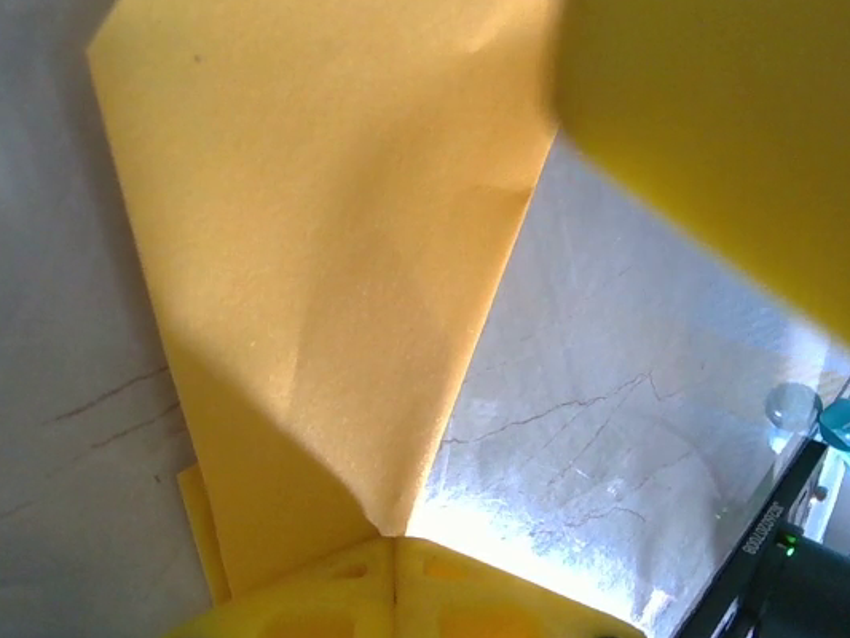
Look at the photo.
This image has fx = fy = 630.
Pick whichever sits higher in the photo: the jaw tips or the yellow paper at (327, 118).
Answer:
The yellow paper at (327, 118) is higher in the photo.
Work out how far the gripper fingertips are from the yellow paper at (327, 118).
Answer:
The yellow paper at (327, 118) is 2.6 in away.
